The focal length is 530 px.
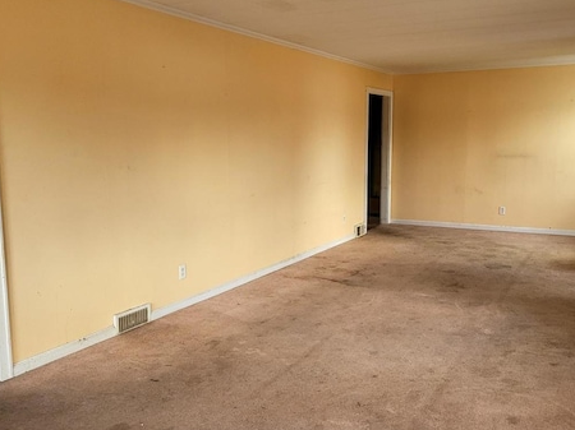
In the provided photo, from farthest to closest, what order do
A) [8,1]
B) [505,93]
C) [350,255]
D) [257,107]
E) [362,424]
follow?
[505,93], [350,255], [257,107], [8,1], [362,424]

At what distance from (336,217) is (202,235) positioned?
2.55 metres

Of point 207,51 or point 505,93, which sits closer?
point 207,51

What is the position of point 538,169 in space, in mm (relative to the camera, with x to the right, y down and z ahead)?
(3405, -625, 7091)

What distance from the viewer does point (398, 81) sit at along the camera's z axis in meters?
7.89

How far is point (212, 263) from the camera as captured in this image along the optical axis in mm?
4552

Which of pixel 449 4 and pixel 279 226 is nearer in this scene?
pixel 449 4

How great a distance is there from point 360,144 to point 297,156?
1685mm

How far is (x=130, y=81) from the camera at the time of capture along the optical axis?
3653 mm

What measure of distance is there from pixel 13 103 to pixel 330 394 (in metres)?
2.31

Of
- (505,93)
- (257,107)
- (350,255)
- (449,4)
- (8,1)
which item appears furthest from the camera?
(505,93)

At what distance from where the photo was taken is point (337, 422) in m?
2.49

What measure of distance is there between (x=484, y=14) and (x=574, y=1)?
0.63 metres

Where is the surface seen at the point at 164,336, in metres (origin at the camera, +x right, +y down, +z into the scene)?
(-0.83, 0.82, 3.66)

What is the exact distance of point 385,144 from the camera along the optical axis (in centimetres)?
801

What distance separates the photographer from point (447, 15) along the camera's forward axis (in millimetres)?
4078

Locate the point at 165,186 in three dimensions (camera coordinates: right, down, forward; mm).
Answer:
(-898, -208, 3992)

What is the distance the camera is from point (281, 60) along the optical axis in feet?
17.3

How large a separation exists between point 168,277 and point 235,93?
1.68 metres

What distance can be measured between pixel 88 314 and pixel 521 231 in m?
5.90

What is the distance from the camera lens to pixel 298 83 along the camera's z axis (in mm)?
5560

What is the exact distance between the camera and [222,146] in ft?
14.9

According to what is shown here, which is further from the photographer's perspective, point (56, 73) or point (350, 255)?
point (350, 255)
